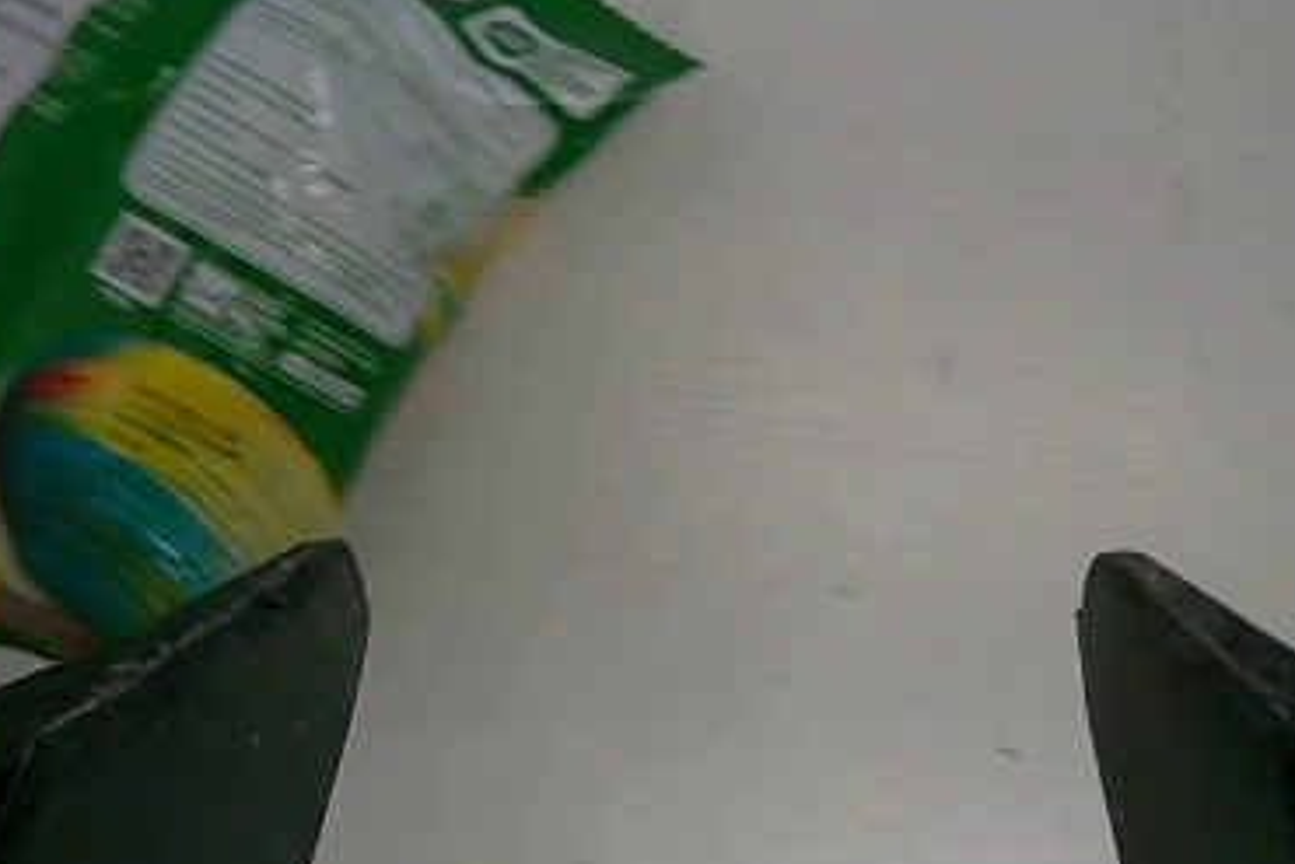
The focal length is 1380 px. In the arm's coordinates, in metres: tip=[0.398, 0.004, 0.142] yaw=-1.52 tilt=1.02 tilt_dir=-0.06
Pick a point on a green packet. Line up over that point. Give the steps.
Green packet: pixel (159, 166)
Going straight down, the gripper lands at: (629, 591)
Gap right in the picture ≈ -0.082 m
Gap up in the picture ≈ 0.069 m
Picture right, in the arm's axes = (cos(yaw), sin(yaw)) = (cos(-1.52), sin(-1.52)) = (0.051, -0.999)
Picture up, in the arm's axes = (-sin(yaw), cos(yaw)) = (0.999, 0.051)
Move = gap right · picture right + gap up · picture up = -0.082 · (0.051, -0.999) + 0.069 · (0.999, 0.051) = (0.065, 0.085) m
New position = tip + move = (0.398, 0.004) + (0.065, 0.085) = (0.463, 0.089) m
Distance to move = √(0.065² + 0.085²) = 0.107 m
Lined up before moving (within 0.02 m)? 0.107 ≥ 0.02, so no
